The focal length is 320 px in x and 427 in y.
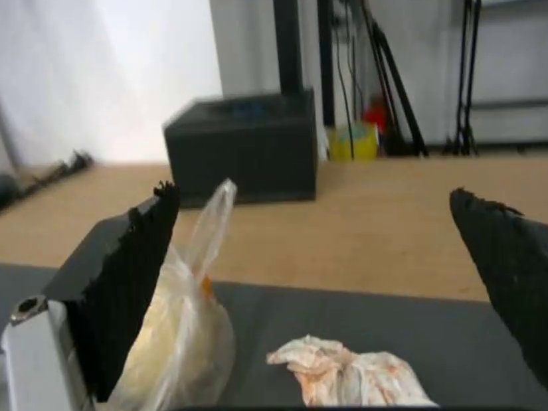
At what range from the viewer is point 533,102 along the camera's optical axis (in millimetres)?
2238

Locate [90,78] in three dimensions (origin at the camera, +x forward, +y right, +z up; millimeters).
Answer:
(634, -353, 185)

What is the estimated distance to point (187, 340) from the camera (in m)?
0.214

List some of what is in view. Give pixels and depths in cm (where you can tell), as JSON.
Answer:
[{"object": "black tissue box", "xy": [243, 143], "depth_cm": 40.2}, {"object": "small clear bag", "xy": [175, 336]}]

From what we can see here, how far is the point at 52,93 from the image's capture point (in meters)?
0.674

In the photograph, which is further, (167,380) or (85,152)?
(85,152)

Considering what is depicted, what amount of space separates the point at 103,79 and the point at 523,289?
2.290 feet

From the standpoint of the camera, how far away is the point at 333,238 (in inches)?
14.26

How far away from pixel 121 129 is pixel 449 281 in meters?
0.612

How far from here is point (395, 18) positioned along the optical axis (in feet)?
7.537

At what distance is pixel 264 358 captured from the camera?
25.4cm

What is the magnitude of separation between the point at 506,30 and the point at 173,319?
9.020 ft

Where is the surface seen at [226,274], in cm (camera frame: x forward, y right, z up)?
(34.2, -4.9, -5.4)

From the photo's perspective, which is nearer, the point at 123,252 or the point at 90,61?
the point at 123,252

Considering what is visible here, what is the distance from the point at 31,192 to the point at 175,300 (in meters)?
0.557

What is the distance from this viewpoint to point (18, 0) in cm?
62.1

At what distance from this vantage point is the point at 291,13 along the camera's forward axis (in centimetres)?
60.3

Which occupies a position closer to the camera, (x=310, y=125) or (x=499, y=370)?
(x=499, y=370)
